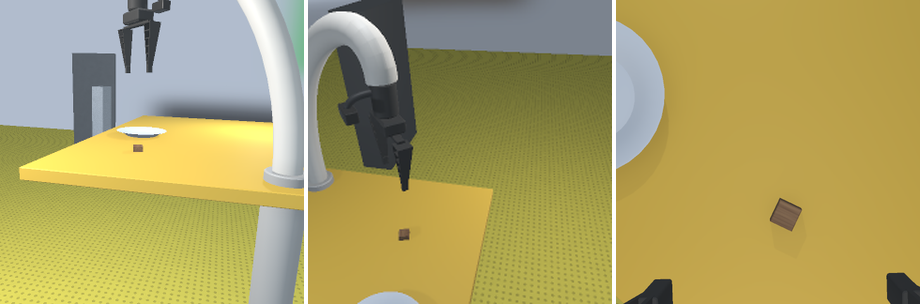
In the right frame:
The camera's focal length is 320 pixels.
the block at pixel column 786, row 214 camera range: 35.1 cm.
straight-line distance the block at pixel column 786, row 214 to the spot at column 796, row 281: 8.2 cm.
the spot at column 839, row 107 → the spot at column 749, row 299 length: 24.1 cm.
the spot at column 751, row 273 camera distance: 36.7 cm.
d(the spot at column 806, row 64, the spot at column 706, row 180): 17.5 cm.
